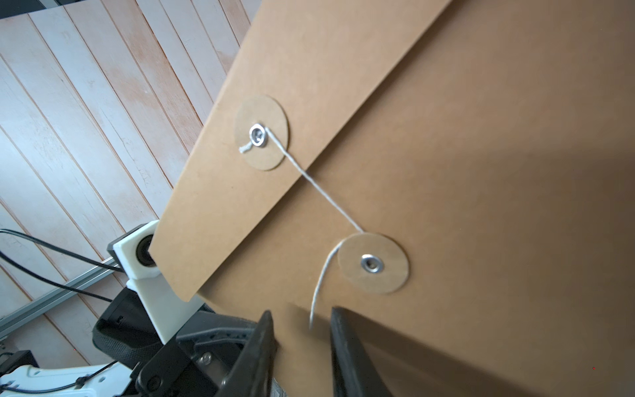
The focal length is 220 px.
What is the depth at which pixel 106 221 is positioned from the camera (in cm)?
52.5

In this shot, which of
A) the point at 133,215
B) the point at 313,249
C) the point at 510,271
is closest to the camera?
the point at 510,271

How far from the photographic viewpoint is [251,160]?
8.1 cm

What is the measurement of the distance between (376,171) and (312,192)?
24 mm

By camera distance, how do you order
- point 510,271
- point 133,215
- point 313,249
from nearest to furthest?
point 510,271 < point 313,249 < point 133,215

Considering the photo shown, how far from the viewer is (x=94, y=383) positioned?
236 millimetres

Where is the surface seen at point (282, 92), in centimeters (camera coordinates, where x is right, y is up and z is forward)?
(-0.7, 2.9, 6.7)

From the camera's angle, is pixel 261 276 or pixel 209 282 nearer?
pixel 261 276

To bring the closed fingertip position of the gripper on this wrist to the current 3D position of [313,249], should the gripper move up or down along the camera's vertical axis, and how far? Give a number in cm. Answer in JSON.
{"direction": "up", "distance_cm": 3.0}

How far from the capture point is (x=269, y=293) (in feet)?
0.35

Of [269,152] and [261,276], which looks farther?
[261,276]

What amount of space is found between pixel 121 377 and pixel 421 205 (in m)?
0.33

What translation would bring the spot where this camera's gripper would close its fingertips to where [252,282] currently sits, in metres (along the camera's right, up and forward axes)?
(-0.027, 0.010, 0.017)

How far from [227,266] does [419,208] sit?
0.10m

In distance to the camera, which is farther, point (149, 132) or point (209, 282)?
point (149, 132)

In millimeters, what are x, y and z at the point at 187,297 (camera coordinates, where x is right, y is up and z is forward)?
(-71, -58, 134)

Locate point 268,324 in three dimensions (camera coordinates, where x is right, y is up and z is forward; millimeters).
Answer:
(-14, -45, 83)

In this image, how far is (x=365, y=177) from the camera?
0.222 feet

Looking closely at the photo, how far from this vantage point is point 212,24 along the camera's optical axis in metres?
0.61

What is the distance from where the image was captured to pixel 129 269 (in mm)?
149

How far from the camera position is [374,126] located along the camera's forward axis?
0.200 feet

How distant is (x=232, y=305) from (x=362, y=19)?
13.5cm

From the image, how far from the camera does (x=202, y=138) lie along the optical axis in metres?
0.09

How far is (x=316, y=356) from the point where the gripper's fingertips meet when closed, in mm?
24

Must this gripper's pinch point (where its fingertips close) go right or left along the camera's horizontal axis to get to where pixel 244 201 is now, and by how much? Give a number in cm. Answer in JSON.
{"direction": "left", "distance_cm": 2.5}

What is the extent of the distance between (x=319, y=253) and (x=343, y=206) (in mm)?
23

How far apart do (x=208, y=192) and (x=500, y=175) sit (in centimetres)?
10.0
